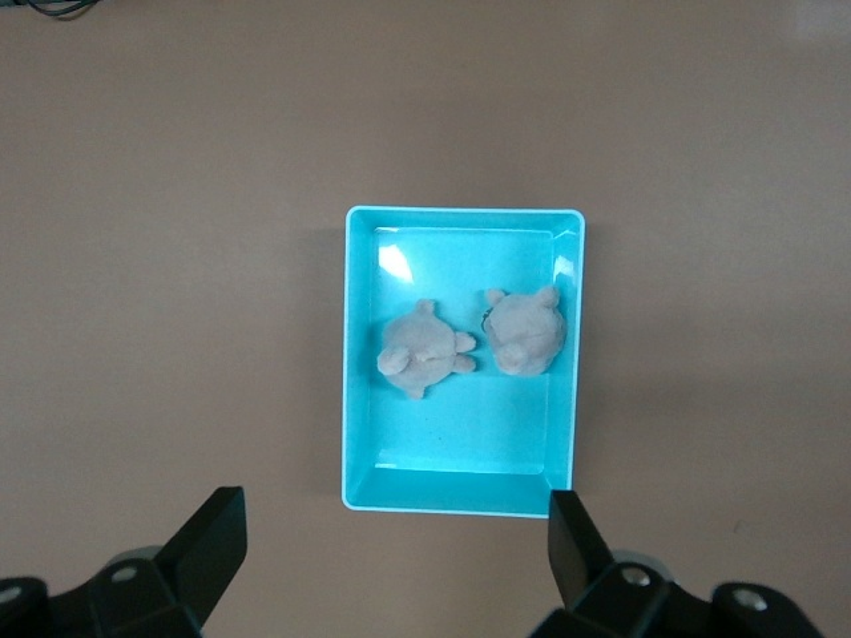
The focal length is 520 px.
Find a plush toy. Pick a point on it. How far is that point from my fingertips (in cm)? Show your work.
Where the fingertips would meet: at (397, 519), depth ~ 16.4 cm
Plush toy: at (418, 358), depth ~ 56.4 cm
Ahead = object depth - fingertip depth = 56.4 - 16.4 = 40.0 cm
Right of the fingertips ~ -0.2 cm
Down from the fingertips ~ -2.6 cm
Total distance = sqrt(ahead**2 + right**2 + down**2) = sqrt(40.0**2 + (-0.2)**2 + (-2.6)**2) = 40.1 cm
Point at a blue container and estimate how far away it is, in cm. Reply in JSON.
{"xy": [483, 445], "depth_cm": 64.2}
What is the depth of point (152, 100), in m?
0.628
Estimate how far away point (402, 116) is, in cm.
61.7
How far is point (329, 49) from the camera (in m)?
0.615
